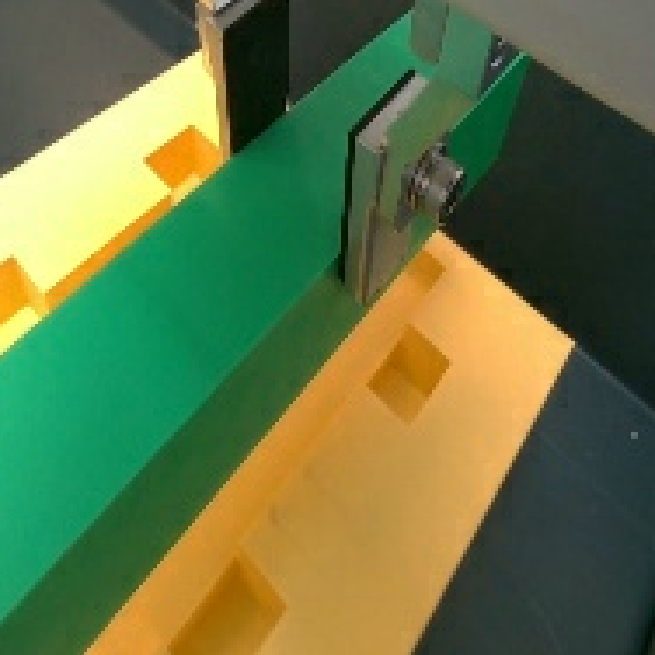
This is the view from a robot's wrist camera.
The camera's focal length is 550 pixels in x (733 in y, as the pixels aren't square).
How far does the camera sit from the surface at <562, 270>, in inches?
~12.1 inches.

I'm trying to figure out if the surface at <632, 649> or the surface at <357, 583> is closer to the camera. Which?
The surface at <357, 583>.

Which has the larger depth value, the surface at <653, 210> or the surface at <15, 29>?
The surface at <15, 29>.

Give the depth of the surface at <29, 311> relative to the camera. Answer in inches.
~9.3 inches.

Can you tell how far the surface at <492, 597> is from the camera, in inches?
~9.5 inches.

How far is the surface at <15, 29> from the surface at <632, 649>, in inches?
~18.4 inches.

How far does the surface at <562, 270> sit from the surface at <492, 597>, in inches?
~5.6 inches.

